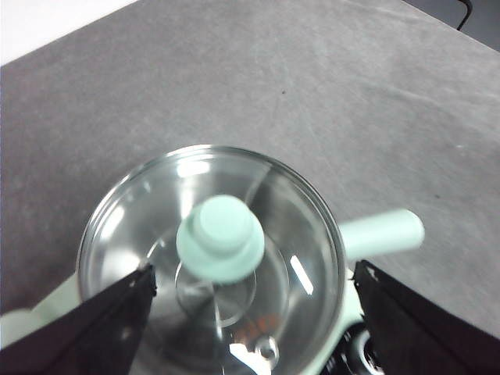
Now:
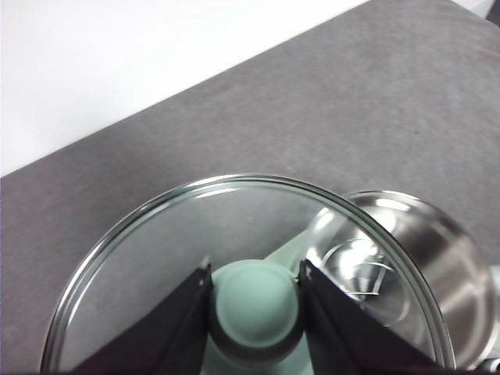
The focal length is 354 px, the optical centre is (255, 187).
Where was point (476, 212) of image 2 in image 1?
[349, 168]
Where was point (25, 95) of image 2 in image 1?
out of view
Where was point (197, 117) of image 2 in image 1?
[14, 99]
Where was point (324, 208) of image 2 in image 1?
moved
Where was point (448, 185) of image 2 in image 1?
[319, 144]
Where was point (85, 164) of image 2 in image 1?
out of view
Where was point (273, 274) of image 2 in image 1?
moved
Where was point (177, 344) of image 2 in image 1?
on the gripper
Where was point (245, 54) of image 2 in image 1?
[79, 19]
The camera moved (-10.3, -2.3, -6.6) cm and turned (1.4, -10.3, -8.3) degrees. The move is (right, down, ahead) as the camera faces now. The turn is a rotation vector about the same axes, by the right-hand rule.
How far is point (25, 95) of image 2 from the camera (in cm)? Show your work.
In image 1: out of view, so can't triangulate
Depth by eye ≈ 42.4 cm
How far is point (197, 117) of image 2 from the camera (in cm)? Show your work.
In image 1: (14, 99)
Lens distortion: small
Without the rotation = (14, 99) rotated by (-1.4, 10.3, 8.3) degrees = (111, 90)
Disparity in x = 111 - 197 = -86 px
Pixels from centre = 111 - 255 = -144 px
Depth = (focal length × move right - pixels from centre × move ahead) / disparity = (354 × (-10.3) - (-144) × (-6.6)) / (-86) = (-3646.2 - 950.4) / (-86) = -4596.6 / (-86) = 53.4 cm
